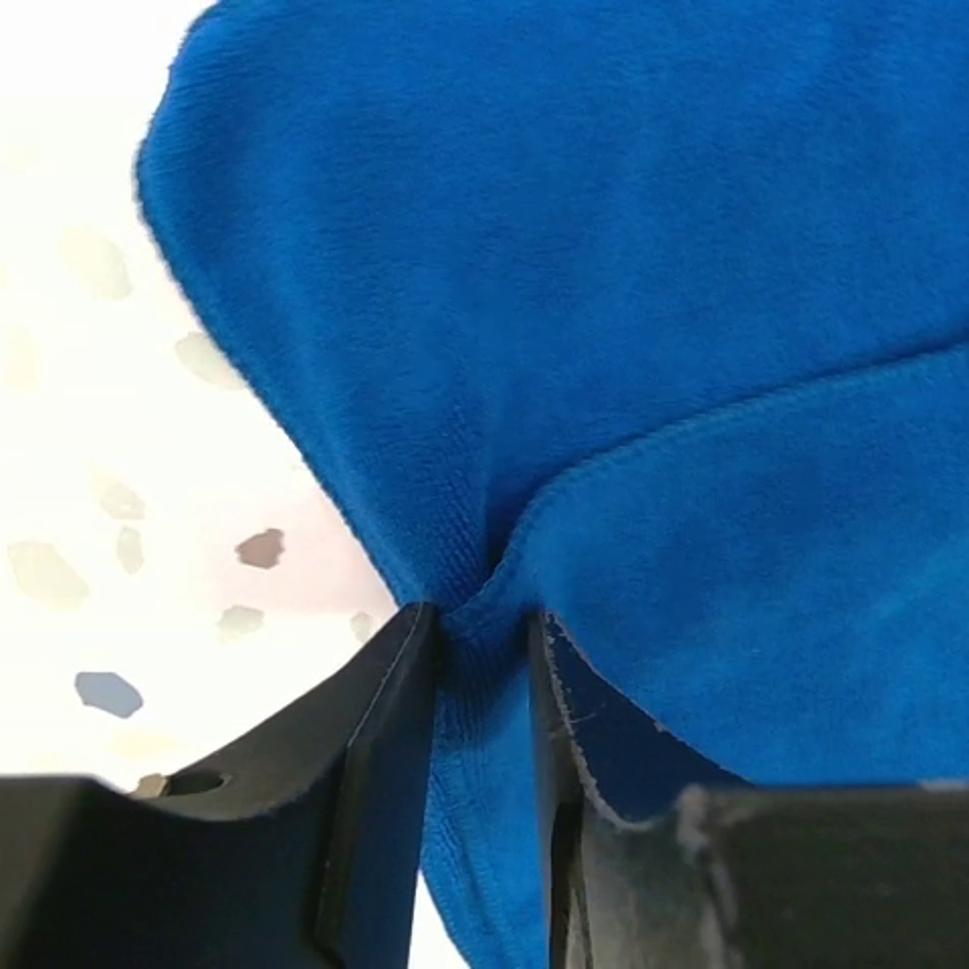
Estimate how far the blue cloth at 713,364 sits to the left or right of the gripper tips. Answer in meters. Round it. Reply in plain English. The sideways correction needed to align the end effector with the blue cloth at 713,364 is 0.05 m to the right.
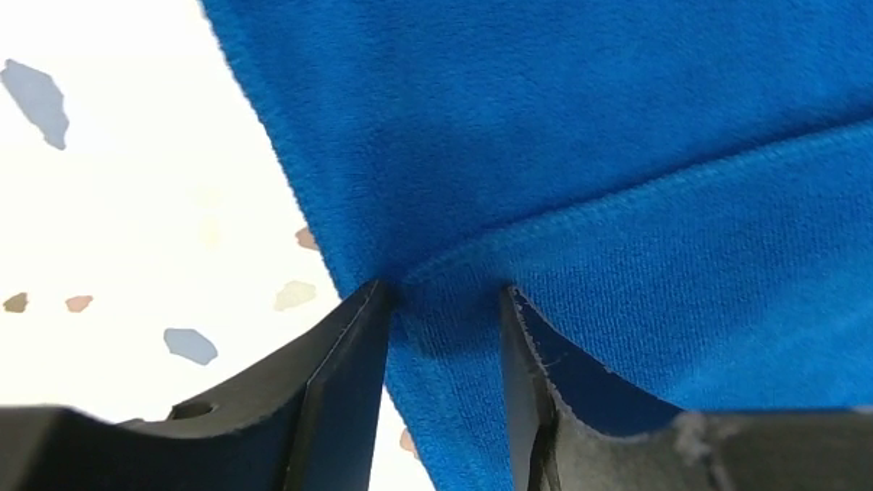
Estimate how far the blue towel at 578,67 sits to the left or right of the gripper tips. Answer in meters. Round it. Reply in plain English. The sideways correction needed to align the end effector with the blue towel at 578,67 is 0.03 m to the right.
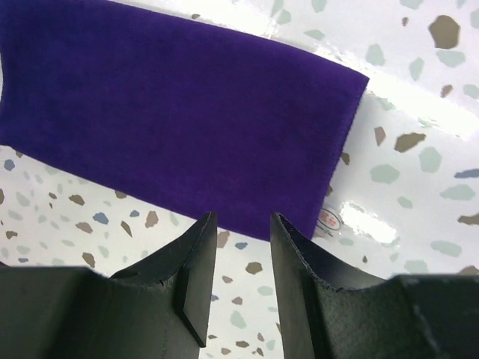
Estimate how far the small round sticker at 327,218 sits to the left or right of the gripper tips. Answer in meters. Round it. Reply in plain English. The sideways correction needed to align the end effector with the small round sticker at 327,218 is 0.07 m to the right.
